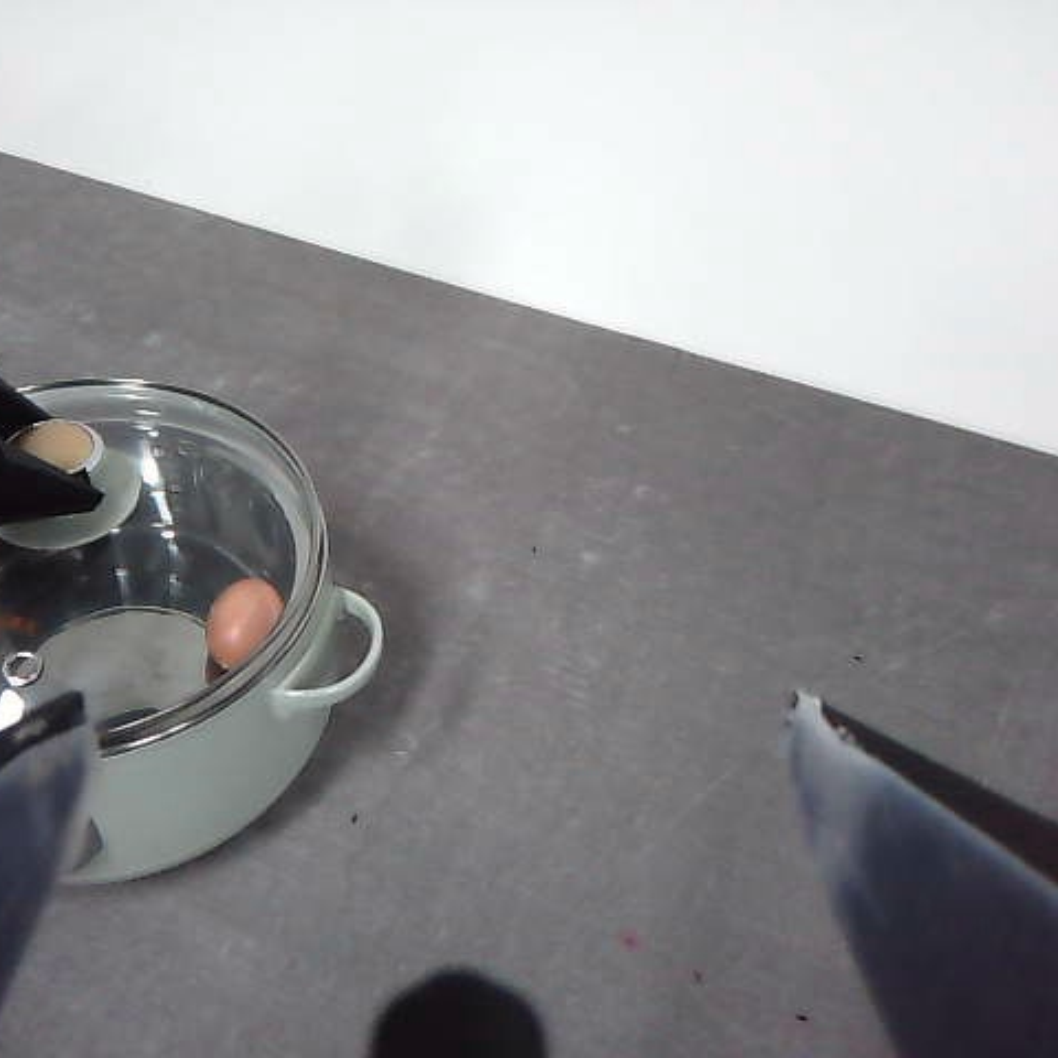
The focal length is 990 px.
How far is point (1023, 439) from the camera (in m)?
0.814
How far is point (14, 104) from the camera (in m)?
0.949
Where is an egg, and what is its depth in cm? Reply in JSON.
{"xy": [245, 611], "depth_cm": 53.9}
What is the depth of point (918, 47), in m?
0.649
